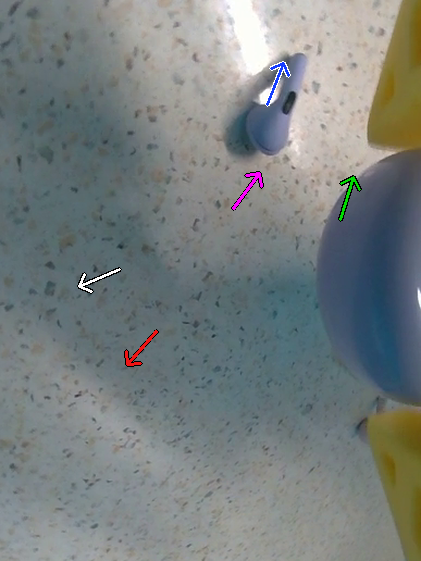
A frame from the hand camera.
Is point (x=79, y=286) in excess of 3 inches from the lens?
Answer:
yes
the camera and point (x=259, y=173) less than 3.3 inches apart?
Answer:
no
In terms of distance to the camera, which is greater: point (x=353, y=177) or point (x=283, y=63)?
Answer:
point (x=353, y=177)
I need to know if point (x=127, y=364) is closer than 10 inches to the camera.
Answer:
yes
